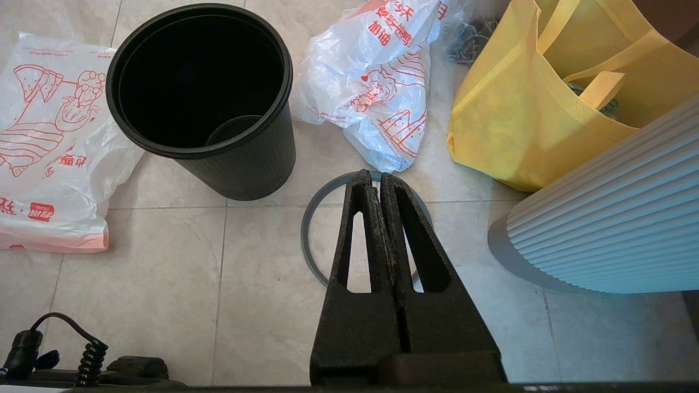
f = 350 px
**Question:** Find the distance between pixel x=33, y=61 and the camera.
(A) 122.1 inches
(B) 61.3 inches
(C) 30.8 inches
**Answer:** (C)

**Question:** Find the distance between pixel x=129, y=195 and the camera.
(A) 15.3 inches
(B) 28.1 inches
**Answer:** (B)

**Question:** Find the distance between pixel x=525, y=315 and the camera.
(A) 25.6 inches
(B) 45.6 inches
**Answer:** (A)

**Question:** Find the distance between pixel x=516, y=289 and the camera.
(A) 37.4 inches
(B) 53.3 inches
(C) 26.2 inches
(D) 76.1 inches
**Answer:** (C)

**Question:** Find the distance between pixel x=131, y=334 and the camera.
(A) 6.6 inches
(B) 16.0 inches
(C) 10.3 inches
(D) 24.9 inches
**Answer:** (D)

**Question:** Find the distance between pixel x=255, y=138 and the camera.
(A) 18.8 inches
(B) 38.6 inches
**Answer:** (A)

